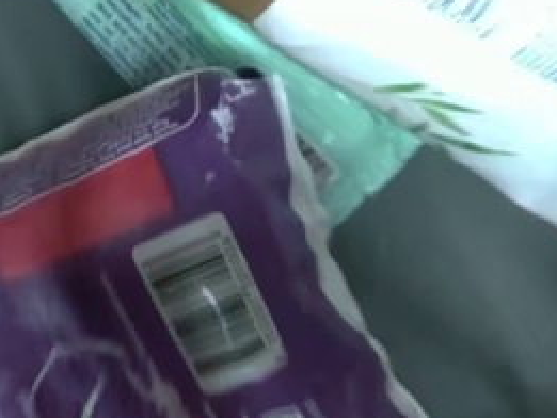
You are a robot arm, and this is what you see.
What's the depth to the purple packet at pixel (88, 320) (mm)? 134 mm
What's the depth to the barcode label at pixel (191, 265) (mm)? 133 mm
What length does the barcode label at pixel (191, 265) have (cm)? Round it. 3 cm
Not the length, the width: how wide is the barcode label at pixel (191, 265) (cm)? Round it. 2 cm
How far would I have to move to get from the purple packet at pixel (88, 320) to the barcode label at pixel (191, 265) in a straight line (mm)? 23 mm
